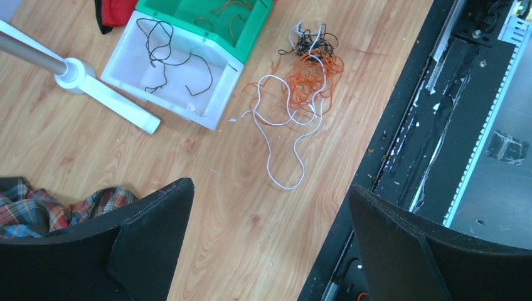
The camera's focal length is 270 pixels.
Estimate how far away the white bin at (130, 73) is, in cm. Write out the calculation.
Real span: about 18.5 cm
Edges: (117, 44), (230, 94)
Span in the image = sqrt((230 - 117)^2 + (94 - 44)^2) = 124 px
Distance from the camera = focal length * real span / span in the image = 270 * 18.5 / 124 = 40.3 cm
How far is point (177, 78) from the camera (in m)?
0.478
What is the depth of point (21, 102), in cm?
49.3
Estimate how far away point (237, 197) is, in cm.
45.4
